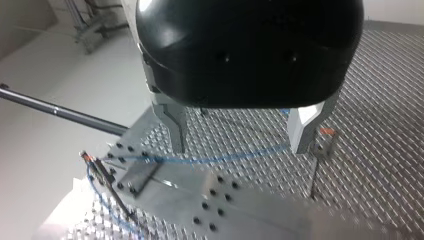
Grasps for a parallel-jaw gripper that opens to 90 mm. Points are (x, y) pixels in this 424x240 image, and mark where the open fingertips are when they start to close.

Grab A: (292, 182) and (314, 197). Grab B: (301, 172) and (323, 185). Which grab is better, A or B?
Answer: B

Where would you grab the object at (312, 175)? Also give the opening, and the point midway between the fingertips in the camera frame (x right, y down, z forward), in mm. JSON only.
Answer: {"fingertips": [[302, 179], [320, 184]], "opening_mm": 29, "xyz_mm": [162, 89, 516]}

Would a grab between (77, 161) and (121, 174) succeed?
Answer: Yes

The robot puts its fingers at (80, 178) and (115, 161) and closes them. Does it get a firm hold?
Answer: Yes

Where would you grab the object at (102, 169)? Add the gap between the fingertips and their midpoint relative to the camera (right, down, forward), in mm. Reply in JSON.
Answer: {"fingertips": [[90, 177], [105, 160]], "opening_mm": 31, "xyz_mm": [-169, 57, 439]}

